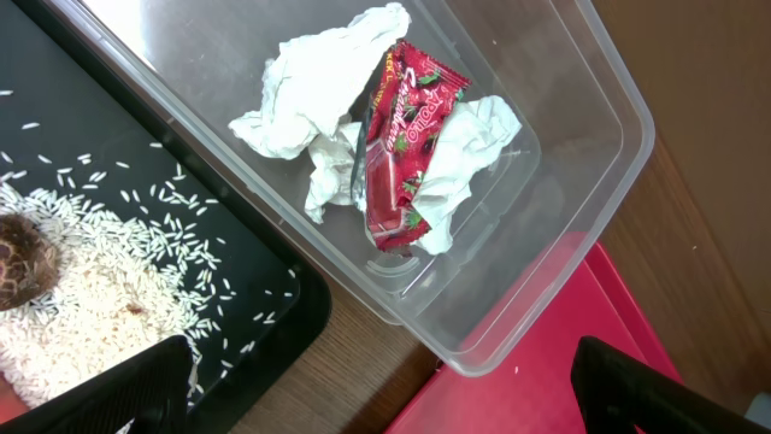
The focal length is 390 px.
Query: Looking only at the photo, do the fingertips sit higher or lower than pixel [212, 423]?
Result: higher
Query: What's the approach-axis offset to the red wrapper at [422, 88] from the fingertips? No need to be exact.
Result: about 0.18 metres
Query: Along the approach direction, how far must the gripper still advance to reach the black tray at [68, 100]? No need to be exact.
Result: about 0.14 metres
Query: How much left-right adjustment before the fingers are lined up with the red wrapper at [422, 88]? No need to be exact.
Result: right 0.02 metres
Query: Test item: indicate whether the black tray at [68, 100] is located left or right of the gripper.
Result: left
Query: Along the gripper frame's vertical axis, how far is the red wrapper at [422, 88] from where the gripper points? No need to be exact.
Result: up 0.04 metres
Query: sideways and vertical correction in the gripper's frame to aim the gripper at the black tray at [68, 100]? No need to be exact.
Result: left 0.17 metres and up 0.04 metres
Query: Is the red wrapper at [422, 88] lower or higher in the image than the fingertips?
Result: higher
